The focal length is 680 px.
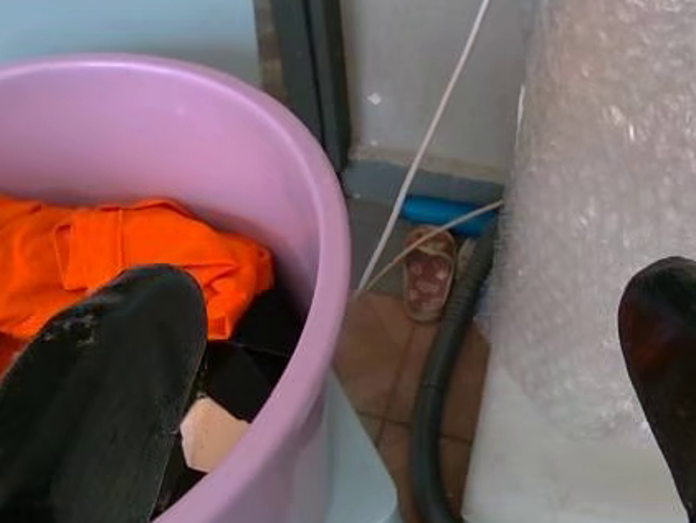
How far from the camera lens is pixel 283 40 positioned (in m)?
0.901

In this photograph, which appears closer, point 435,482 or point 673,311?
point 673,311

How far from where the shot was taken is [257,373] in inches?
14.88

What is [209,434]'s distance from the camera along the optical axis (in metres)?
0.338

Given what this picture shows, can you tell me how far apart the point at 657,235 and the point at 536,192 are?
0.053 m

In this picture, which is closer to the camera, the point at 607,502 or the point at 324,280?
the point at 324,280

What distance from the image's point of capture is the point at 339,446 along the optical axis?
55.9 centimetres

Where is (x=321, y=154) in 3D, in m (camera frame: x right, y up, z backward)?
(-0.013, 0.053, -0.335)

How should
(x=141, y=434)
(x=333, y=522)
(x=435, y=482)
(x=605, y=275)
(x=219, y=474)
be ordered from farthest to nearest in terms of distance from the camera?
1. (x=435, y=482)
2. (x=333, y=522)
3. (x=605, y=275)
4. (x=219, y=474)
5. (x=141, y=434)

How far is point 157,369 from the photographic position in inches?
3.40

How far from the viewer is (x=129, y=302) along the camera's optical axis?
0.082m

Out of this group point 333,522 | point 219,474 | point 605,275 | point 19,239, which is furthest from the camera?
point 333,522

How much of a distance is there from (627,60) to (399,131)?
0.786 metres

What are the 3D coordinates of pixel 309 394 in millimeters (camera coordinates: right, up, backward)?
(-14, -50, -252)

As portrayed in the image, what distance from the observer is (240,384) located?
1.213ft

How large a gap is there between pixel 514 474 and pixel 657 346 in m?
0.505

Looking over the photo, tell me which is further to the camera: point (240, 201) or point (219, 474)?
point (240, 201)

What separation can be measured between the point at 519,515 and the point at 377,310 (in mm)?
389

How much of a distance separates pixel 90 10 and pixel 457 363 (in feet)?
2.096

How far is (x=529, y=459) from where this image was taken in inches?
20.36

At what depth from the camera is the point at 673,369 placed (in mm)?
85

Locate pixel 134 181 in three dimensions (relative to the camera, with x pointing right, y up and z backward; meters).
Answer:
(-0.138, 0.052, -0.439)

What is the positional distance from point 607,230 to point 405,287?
2.349 ft
